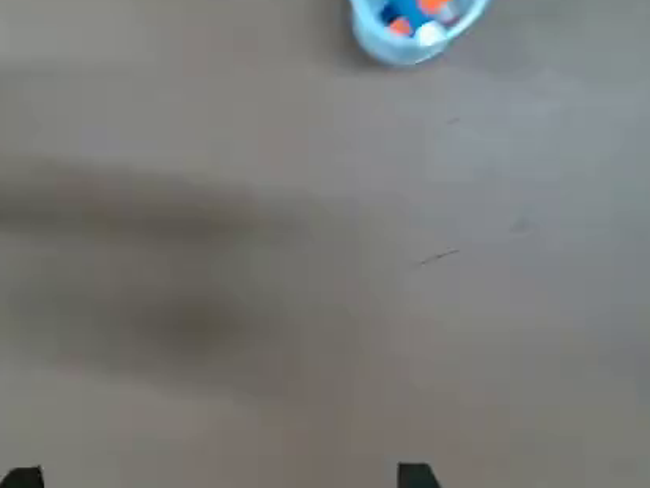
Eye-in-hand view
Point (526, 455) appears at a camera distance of 21 in.
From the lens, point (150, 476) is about 22 in away.
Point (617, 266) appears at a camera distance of 20 in.
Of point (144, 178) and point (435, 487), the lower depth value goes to point (435, 487).
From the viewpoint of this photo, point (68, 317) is 22 in away.
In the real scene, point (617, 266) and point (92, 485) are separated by 20 in, point to point.
